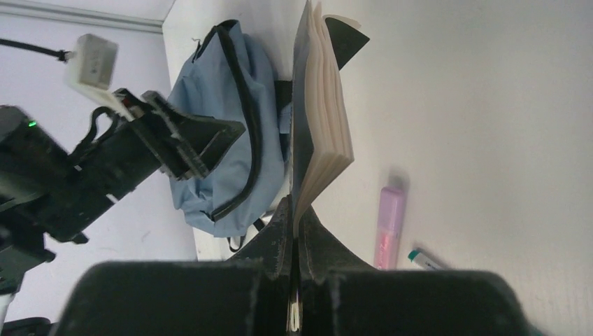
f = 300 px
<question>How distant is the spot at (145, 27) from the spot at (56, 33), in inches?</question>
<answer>8.5 in</answer>
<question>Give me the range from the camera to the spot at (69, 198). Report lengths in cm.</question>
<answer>25.7 cm</answer>
